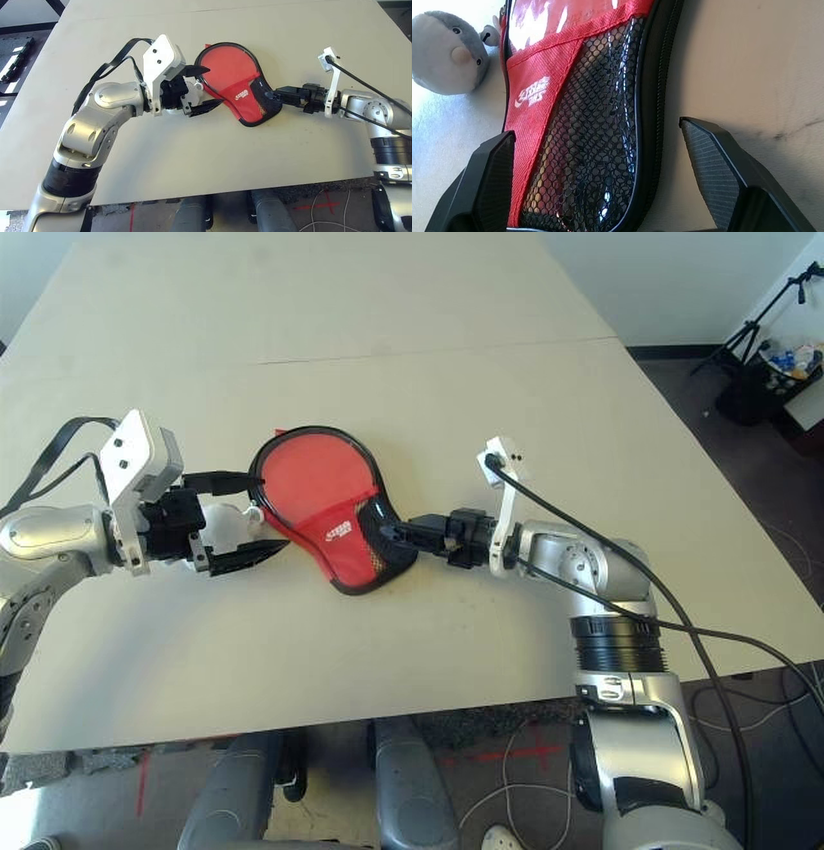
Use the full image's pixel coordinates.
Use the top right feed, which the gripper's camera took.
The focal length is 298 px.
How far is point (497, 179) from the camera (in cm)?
9.9
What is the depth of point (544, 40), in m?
0.192
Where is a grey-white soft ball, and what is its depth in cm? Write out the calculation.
Pixel: (444, 51)
Opposite edges: (434, 91), (456, 16)
Span in pixels = √((456 - 434)² + (91 - 16)²) = 78 px
Physical span ≈ 7.0 cm
Distance from the camera = focal length · physical span / span in pixels = 298 · 7.0 / 78 = 26.7 cm
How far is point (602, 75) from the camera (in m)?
0.159
